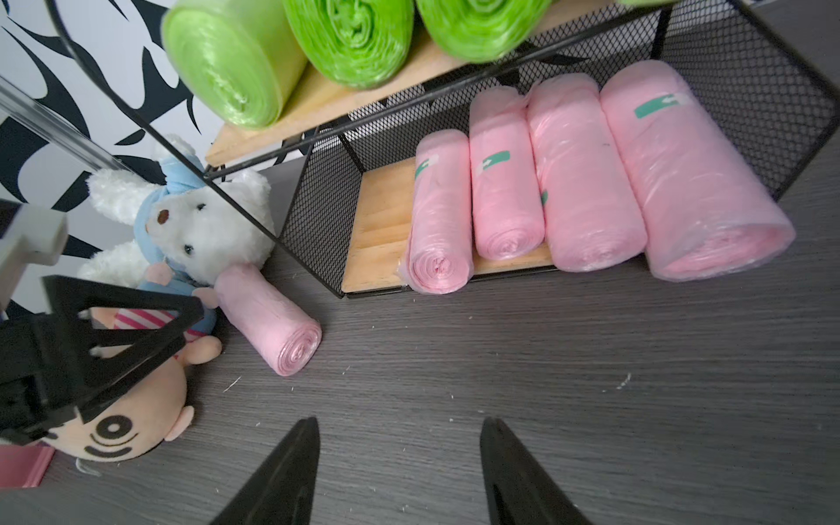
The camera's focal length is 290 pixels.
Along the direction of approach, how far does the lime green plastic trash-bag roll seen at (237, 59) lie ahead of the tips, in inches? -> 3.1
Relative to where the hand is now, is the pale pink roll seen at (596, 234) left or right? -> right
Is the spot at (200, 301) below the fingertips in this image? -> no
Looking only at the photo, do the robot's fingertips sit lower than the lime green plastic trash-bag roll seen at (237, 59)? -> yes
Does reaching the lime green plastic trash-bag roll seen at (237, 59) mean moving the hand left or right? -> left
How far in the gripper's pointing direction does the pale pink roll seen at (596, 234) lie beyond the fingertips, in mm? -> 96
